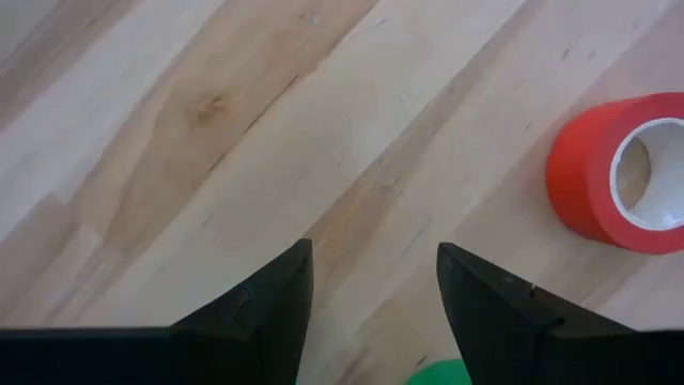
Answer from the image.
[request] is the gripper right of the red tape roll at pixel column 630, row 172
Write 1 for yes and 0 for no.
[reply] 0
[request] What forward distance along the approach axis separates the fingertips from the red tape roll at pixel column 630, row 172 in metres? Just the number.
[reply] 0.055
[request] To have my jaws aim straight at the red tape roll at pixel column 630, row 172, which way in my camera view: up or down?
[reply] up
